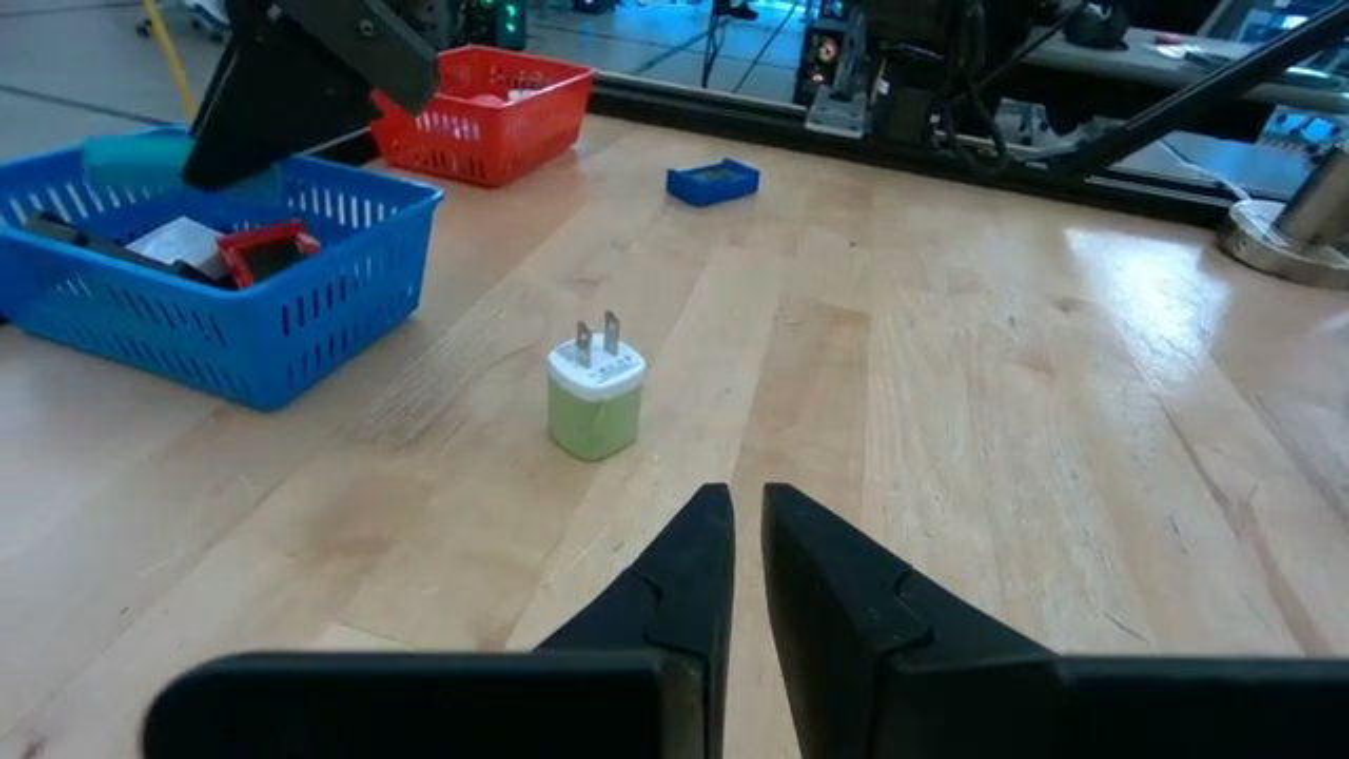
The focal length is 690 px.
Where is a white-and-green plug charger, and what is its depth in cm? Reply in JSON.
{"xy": [595, 399], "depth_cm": 23.3}
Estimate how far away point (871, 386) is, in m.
0.309
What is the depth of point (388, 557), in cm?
20.4
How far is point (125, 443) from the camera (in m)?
0.228
